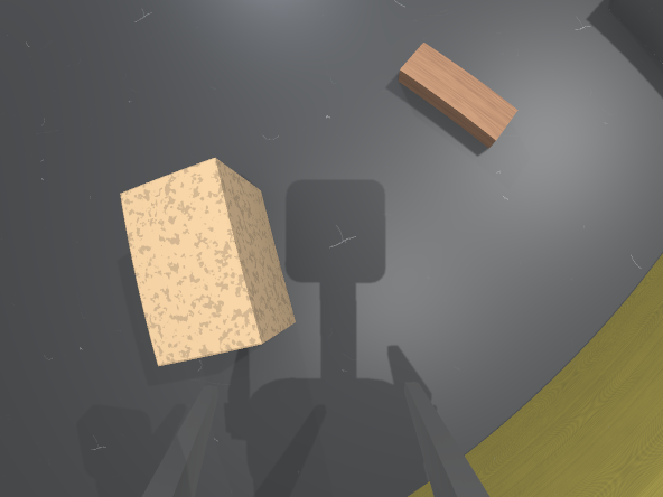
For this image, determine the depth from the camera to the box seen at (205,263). 0.168 m
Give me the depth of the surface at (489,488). 0.631 m
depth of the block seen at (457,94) 0.223 m
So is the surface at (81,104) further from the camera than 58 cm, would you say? no
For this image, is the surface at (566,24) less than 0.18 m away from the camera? no
